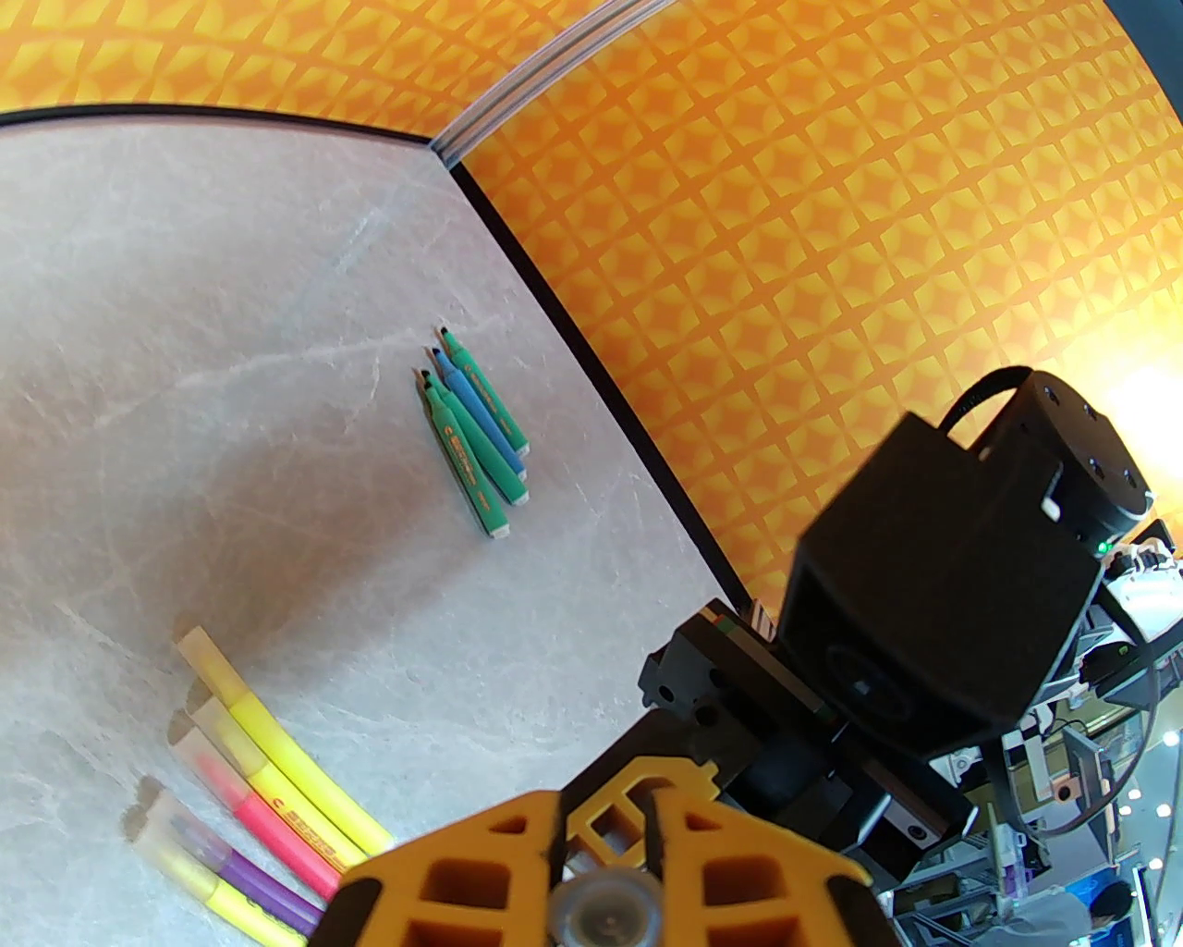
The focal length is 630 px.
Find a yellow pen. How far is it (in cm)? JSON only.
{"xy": [199, 649], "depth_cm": 21.5}
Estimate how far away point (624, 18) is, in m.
0.563
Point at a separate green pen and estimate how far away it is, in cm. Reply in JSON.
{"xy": [491, 514], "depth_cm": 42.1}
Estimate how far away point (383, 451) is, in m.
0.374
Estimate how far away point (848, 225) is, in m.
0.605
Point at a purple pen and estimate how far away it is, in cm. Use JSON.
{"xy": [195, 836], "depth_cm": 17.2}
